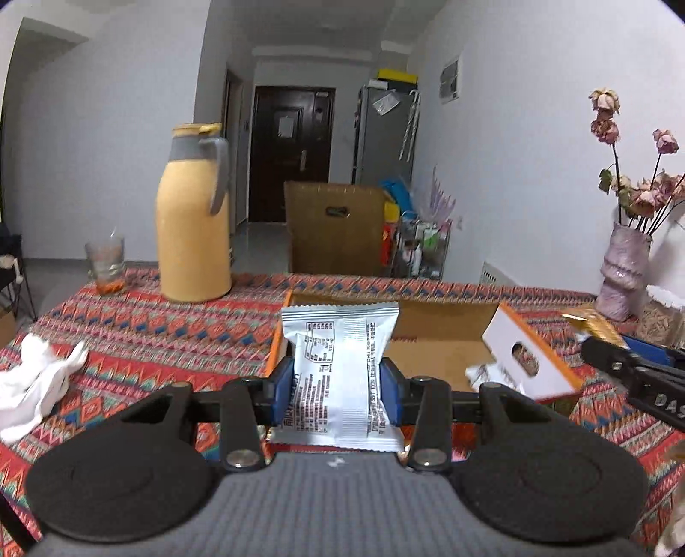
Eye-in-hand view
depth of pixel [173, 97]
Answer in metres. I'd say 2.08 m.
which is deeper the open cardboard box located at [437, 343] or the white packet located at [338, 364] Looks like the open cardboard box.
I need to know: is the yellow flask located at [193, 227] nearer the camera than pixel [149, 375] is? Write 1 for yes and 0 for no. 0
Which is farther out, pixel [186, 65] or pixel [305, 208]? It would be pixel [186, 65].
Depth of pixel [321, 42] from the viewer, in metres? The depth is 3.36 m.
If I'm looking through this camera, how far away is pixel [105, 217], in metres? About 2.40 m.
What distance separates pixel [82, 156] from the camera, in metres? It's roughly 2.13 m from the lens.
